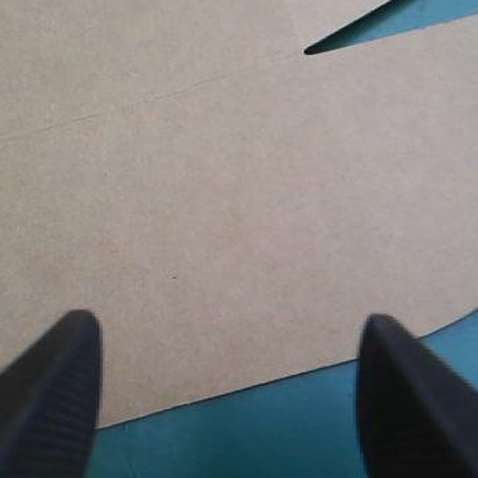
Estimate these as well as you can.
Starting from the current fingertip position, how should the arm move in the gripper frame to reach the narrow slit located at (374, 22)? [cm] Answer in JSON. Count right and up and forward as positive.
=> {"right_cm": 5.2, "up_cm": 4.1, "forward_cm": 14.0}
